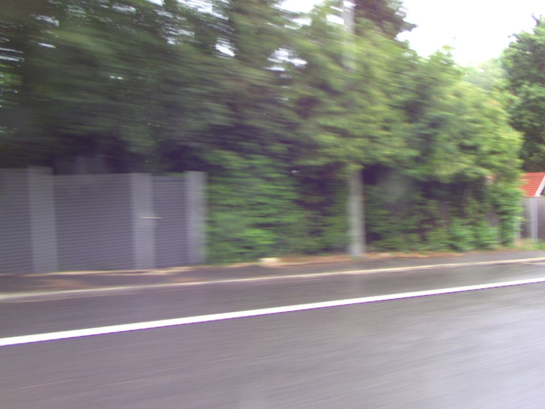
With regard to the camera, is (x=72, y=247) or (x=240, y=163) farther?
(x=240, y=163)

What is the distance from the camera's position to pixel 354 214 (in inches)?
471

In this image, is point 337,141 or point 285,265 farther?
point 337,141

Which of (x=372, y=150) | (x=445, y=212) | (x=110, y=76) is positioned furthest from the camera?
(x=445, y=212)

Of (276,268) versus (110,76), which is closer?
(110,76)

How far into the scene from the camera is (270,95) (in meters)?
10.5

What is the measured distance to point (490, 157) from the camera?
1405 cm

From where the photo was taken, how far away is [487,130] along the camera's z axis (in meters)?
14.2

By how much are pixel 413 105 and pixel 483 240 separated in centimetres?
580

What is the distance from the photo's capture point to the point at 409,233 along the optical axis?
1356 cm

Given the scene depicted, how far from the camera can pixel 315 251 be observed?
1163 cm

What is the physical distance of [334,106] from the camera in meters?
10.2

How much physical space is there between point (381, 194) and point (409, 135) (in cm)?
165

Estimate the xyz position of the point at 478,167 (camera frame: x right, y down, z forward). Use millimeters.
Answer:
(5723, -1004, 13485)

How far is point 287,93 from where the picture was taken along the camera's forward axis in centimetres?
994

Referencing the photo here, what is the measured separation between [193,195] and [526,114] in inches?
837

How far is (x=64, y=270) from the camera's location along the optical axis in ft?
26.4

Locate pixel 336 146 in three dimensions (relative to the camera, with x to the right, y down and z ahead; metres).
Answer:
(1.40, -1.23, 10.42)

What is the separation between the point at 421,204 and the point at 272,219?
5226mm

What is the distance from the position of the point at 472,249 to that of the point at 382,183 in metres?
3.78

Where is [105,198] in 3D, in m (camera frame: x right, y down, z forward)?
(-3.16, -0.12, 8.82)

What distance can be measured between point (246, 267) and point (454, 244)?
300 inches

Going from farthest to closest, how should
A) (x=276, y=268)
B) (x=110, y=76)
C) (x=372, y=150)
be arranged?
1. (x=372, y=150)
2. (x=276, y=268)
3. (x=110, y=76)
